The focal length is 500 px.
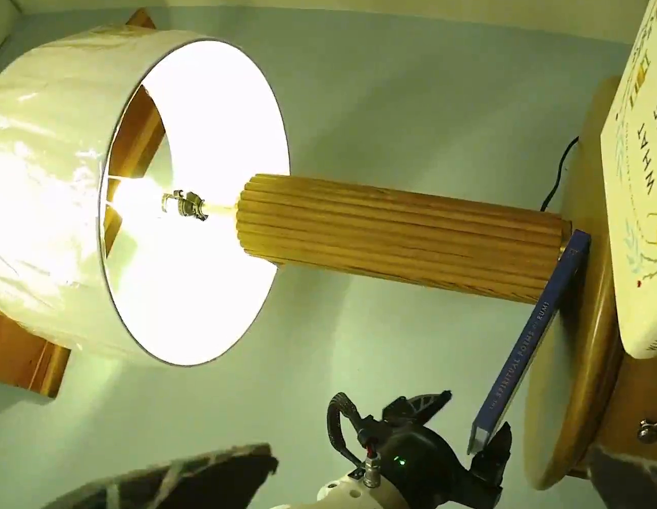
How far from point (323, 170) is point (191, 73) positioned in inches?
17.07

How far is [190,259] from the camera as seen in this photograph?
3.244 ft

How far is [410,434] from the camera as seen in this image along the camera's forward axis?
408 mm

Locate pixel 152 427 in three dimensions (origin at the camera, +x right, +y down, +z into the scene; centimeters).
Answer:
(-36.2, 33.9, 99.8)

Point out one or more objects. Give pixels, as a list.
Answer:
- blue book (526, 334)

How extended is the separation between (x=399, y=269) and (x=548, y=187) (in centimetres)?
59.4

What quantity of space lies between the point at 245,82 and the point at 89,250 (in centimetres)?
38.6

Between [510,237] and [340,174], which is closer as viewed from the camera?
[510,237]

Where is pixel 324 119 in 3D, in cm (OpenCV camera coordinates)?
(-1.5, -33.1, 125.1)

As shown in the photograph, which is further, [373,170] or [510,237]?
[373,170]

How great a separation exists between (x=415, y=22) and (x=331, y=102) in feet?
1.08

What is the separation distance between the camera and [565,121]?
1.10 meters

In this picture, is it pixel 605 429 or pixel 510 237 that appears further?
pixel 510 237

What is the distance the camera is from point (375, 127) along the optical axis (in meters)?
1.21

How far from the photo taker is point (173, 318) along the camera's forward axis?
0.87m

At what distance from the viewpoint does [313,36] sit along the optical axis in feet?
4.54

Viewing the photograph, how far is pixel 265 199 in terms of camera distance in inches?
26.46

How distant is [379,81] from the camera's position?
126.6 centimetres
